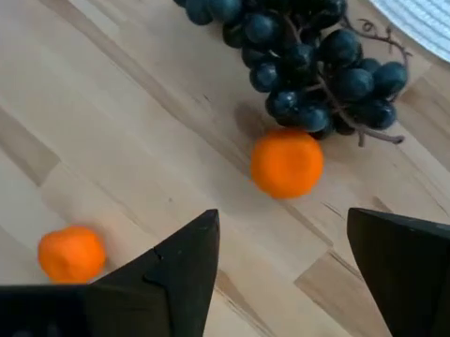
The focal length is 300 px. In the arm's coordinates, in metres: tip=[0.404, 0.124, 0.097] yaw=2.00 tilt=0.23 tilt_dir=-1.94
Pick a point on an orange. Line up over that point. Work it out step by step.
Orange: pixel (287, 158)
Spot straight below the gripper: (294, 180)
Gap right in the image ≈ -0.004 m
Gap up in the image ≈ 0.012 m
Image right, in the arm's axes = (cos(yaw), sin(yaw)) = (cos(2.00), sin(2.00)) = (-0.416, 0.909)
Image up, in the arm's axes = (-sin(yaw), cos(yaw)) = (-0.909, -0.416)
Move = gap right × image right + gap up × image up = -0.004 × (-0.416, 0.909) + 0.012 × (-0.909, -0.416) = (-0.009, -0.009) m
Target = tip + move = (0.404, 0.124) + (-0.009, -0.009) = (0.395, 0.115) m
Distance to move = √((-0.009)² + (-0.009)²) = 0.013 m
Already lined up (within 0.02 m)? 0.013 < 0.02, so yes
